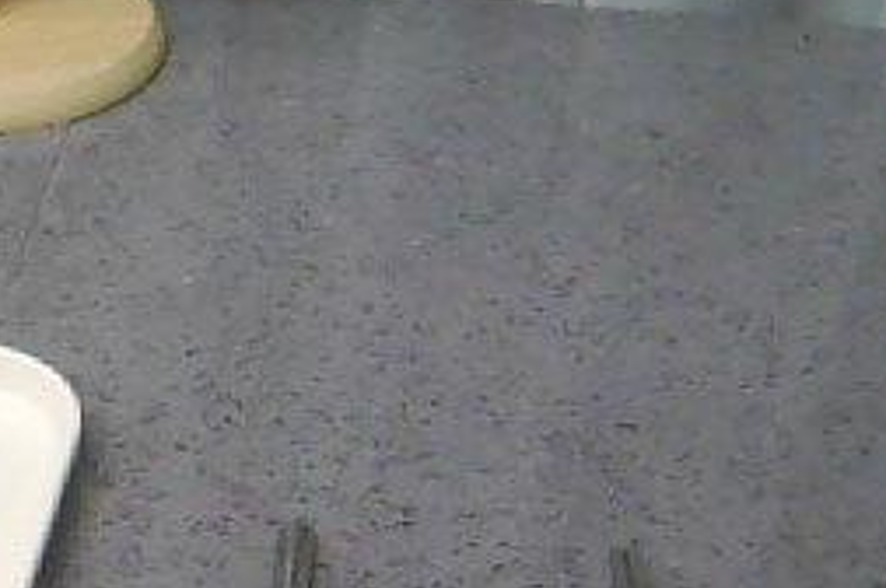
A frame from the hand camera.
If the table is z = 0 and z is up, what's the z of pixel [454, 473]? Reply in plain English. It's 0.0 cm up.
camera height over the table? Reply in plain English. It's 27.3 cm up.
